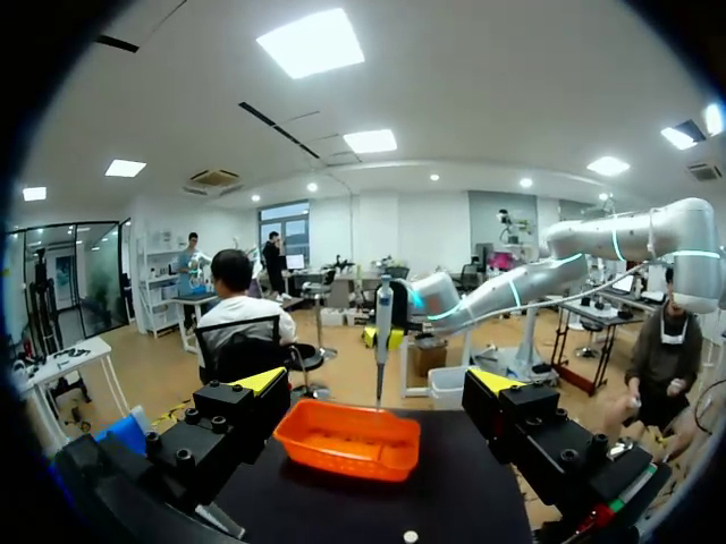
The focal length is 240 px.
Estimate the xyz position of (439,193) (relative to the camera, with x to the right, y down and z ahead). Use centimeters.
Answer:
(142.6, -198.1, 490.2)

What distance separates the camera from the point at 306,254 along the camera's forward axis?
568.9 cm

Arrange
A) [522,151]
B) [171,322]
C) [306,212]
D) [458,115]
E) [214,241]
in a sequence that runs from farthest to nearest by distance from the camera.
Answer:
[306,212], [214,241], [171,322], [522,151], [458,115]

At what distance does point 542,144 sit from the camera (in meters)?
2.214

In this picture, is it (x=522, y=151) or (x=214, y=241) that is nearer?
(x=522, y=151)

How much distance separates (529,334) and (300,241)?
5228 mm

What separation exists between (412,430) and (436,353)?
5.845ft

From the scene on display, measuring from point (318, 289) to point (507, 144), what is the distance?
10.148 ft

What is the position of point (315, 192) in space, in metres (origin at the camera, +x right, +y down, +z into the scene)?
(-1.271, -1.981, 4.857)

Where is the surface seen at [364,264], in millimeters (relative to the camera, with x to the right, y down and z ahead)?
(-211, -401, 5166)

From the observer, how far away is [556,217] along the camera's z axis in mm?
4416

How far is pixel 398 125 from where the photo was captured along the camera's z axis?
2.323 meters

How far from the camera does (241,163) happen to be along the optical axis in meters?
2.843

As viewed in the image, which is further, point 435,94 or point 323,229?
point 323,229

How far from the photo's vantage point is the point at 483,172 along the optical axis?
11.680 feet

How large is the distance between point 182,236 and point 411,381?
4.707m

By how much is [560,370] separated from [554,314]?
260.7 cm

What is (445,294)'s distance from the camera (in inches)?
23.61

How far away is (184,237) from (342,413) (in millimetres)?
4928

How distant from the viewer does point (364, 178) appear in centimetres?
410.6

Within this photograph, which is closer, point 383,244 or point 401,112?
point 401,112

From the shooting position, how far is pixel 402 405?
179.1 centimetres

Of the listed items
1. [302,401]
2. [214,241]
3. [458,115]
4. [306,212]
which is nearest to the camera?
[302,401]
